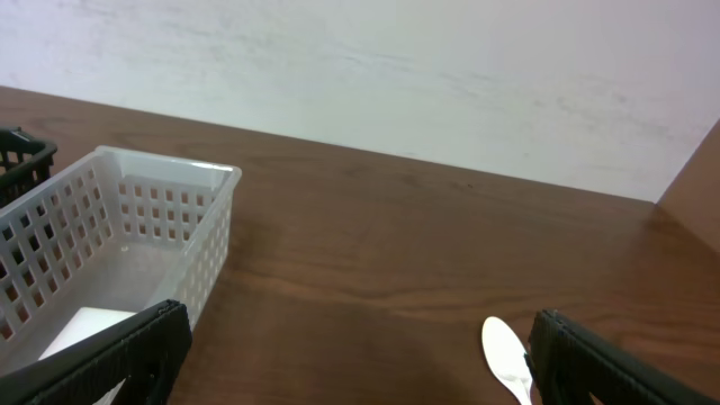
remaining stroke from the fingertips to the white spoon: 159 millimeters
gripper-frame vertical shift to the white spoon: 173 millimeters down
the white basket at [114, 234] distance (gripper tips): 327 millimeters
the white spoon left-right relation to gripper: right
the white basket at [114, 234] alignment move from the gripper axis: 225 millimeters left; 96 millimeters down
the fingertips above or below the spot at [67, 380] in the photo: above
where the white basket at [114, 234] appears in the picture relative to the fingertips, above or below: above
